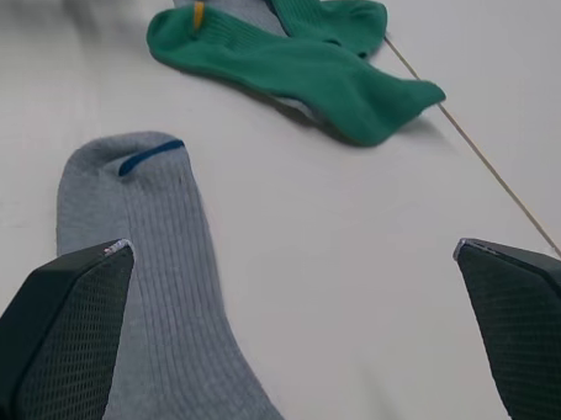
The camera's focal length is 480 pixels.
The estimated depth of the spot at (465, 96) from the camera is 0.38 m.
A straight line from the spot at (465, 96) to the spot at (213, 152) would be 0.21 m long.
The straight-line distance between the spot at (11, 334) and the spot at (376, 416) is 0.18 m.
Of the pair the spot at (213, 152) and the spot at (376, 416), the one farther out is the spot at (213, 152).
The camera is separated from the spot at (11, 334) by 0.06 m.
Measured from the camera, the spot at (364, 155) is 0.32 m away.
The distance between the lens and the spot at (552, 276) is 0.08 m.
The direct distance between the spot at (364, 155) and the spot at (482, 197) works out to 0.08 m.
